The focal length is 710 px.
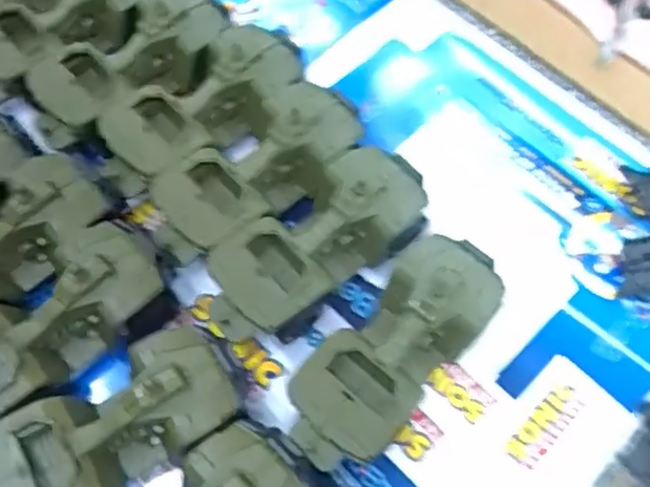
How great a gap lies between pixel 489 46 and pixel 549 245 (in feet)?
0.71

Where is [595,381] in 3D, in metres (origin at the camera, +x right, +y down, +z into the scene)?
(0.212, 0.108, 0.559)

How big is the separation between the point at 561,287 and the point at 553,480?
0.503 feet

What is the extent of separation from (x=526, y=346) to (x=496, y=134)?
198 millimetres

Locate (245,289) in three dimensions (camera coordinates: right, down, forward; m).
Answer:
(-0.058, 0.033, 0.513)

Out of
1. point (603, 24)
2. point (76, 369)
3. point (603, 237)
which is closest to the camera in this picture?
point (76, 369)

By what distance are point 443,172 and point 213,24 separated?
0.24 meters

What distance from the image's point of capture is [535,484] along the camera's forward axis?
0.52 metres

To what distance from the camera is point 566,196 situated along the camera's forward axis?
0.62 meters

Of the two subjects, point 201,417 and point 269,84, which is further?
point 269,84

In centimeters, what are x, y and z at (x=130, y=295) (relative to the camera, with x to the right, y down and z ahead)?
(-14.1, 3.8, 51.4)

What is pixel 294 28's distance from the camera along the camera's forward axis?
0.72m

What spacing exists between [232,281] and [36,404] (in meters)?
0.16

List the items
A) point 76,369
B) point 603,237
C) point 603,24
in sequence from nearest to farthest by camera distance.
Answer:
point 76,369 < point 603,237 < point 603,24

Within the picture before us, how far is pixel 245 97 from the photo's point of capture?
60.1cm

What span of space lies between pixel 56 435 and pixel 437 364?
0.28 meters

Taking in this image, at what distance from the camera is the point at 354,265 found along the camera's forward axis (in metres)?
0.57

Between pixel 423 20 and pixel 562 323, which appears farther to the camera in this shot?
pixel 423 20

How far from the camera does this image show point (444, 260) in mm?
525

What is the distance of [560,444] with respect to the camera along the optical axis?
534 millimetres

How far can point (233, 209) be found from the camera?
541mm

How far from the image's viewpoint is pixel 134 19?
0.64 metres

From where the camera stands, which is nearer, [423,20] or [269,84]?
[269,84]
